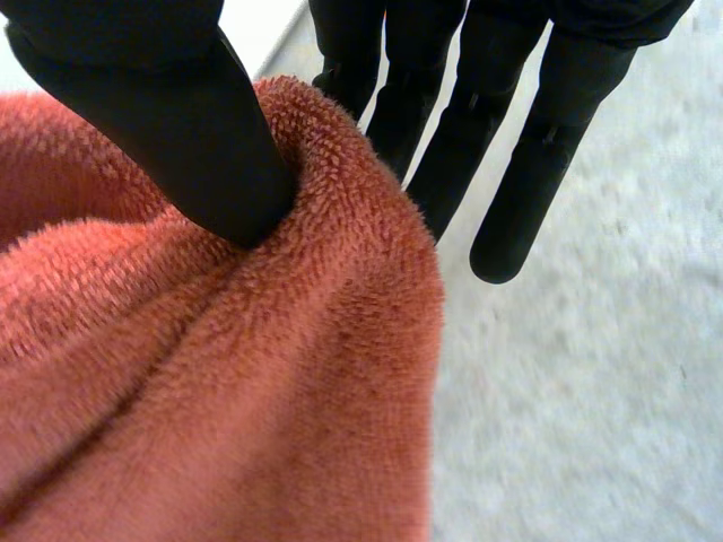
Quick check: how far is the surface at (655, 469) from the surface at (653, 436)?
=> My estimate is 3.9 cm.
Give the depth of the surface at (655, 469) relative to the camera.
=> The surface at (655, 469) sits about 53.2 cm away.
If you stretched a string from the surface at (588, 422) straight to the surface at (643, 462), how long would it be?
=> Approximately 7.2 cm.
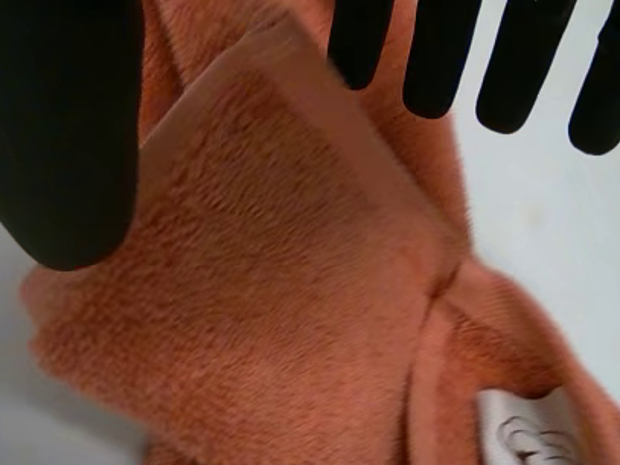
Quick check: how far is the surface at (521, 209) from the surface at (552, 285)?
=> My estimate is 4.5 cm.
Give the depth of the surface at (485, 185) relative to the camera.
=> The surface at (485, 185) sits about 30.4 cm away.
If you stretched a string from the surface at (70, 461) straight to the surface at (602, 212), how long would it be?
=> Approximately 33.9 cm.
